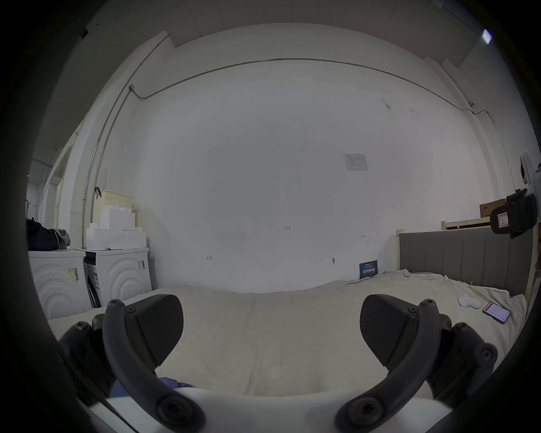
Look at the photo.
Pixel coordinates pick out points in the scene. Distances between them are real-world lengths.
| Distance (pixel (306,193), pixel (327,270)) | 0.6 m |
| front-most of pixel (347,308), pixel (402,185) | pixel (347,308) |
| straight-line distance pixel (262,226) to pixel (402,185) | 1.4 m |
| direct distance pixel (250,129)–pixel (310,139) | 0.6 m |
